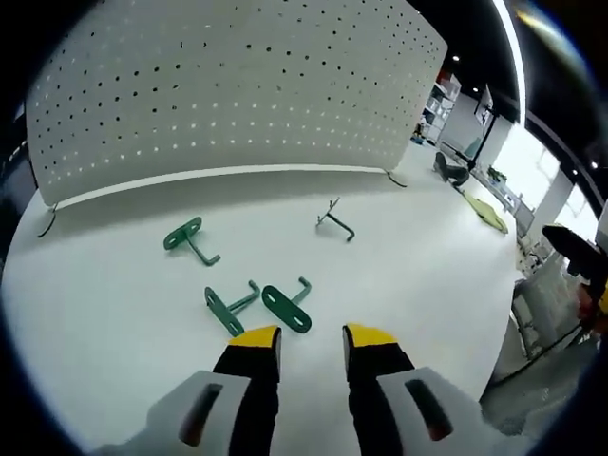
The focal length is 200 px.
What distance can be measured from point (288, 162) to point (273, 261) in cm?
18.2

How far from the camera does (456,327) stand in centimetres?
17.1

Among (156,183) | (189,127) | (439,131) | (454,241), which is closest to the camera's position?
(189,127)

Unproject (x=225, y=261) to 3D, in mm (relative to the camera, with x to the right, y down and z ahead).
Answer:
(-73, 26, 166)

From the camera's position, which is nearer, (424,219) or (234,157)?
(234,157)

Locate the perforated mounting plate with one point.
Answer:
(237, 85)

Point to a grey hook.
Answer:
(334, 220)

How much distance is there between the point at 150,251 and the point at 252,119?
0.20 m

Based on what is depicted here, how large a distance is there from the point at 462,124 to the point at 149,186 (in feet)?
17.33

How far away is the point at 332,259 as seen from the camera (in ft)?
0.66

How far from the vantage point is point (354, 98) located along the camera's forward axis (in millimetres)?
257

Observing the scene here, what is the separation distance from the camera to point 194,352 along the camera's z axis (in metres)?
0.10

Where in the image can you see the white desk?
(114, 313)

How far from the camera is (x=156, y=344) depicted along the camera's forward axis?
0.314ft

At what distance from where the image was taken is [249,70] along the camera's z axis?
0.17 meters

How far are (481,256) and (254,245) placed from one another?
1.422 ft

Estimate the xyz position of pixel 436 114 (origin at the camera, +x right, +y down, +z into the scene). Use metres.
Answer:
(2.727, -2.521, 3.094)

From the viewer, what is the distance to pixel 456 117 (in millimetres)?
3133

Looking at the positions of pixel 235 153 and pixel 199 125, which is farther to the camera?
pixel 235 153

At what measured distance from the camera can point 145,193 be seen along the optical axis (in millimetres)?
192
